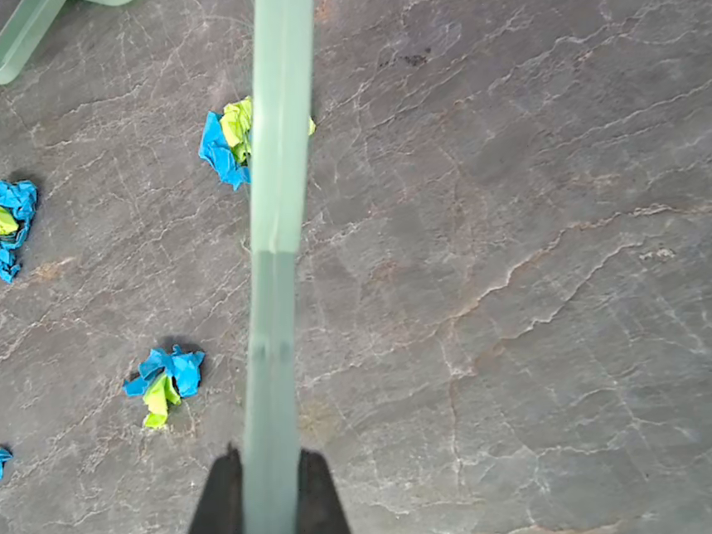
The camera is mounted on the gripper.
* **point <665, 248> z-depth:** 26.1 centimeters
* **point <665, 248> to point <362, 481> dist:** 16.5 centimeters
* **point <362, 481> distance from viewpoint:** 28.7 centimeters
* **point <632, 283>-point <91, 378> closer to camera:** point <632, 283>
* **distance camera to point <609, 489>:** 26.1 centimeters
